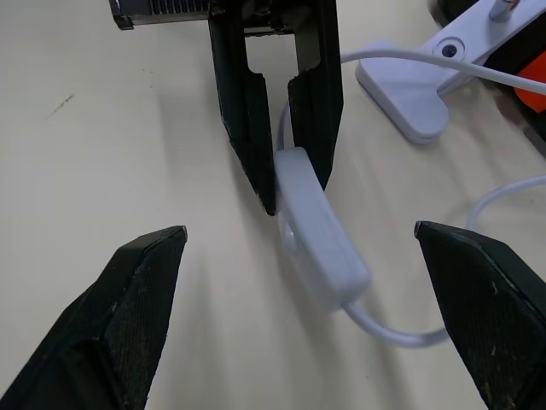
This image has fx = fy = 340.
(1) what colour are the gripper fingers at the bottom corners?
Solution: black
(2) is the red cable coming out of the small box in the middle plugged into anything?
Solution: The cable coming out of that box is white, not red, and its far end is out of view.
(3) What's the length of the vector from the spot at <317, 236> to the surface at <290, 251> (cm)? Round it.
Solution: 2 centimeters.
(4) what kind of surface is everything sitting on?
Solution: a plain, pale tabletop-like surface
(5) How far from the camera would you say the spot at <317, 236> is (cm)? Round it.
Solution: 10 centimeters.
